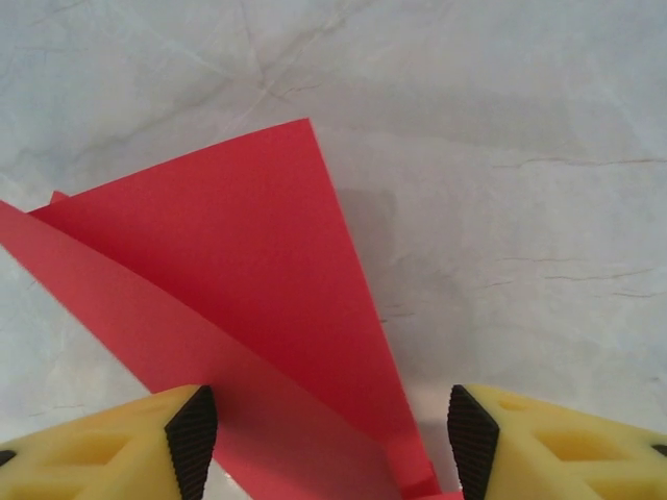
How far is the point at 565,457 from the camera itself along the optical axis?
0.071 metres

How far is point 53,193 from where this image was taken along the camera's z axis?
114 millimetres

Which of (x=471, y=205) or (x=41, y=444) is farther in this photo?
(x=471, y=205)

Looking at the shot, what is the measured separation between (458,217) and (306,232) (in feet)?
0.135

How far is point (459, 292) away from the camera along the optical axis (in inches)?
4.43

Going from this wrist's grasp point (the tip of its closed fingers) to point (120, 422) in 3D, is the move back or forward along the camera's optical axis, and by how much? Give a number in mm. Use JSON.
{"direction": "back", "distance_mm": 21}

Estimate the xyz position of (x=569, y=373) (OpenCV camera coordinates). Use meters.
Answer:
(0.068, 0.034, 0.113)

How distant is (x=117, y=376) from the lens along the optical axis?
0.118 meters

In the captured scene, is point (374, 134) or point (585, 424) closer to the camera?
point (585, 424)

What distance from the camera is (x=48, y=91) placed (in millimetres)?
113

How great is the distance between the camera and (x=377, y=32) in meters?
0.109

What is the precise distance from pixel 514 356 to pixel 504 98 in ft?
0.232

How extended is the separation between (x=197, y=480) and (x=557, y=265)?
0.103 meters

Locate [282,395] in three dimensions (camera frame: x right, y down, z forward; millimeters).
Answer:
(-12, 39, 109)

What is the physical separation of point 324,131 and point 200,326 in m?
0.062

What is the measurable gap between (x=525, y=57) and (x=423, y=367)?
0.289ft

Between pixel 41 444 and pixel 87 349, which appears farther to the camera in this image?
pixel 87 349

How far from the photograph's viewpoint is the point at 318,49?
10.9 centimetres

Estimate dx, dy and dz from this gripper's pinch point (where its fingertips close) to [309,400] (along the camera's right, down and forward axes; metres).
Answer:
(-0.006, 0.005, 0.018)

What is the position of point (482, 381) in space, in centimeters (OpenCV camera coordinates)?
(4.3, 3.7, 11.4)

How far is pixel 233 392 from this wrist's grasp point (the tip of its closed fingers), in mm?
30

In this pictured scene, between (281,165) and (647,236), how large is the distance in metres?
0.100

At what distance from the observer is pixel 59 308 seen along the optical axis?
0.117 m

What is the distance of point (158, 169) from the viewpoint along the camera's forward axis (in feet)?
0.357

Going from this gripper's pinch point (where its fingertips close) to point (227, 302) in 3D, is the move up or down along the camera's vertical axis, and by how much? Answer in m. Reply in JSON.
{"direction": "up", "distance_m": 0.022}
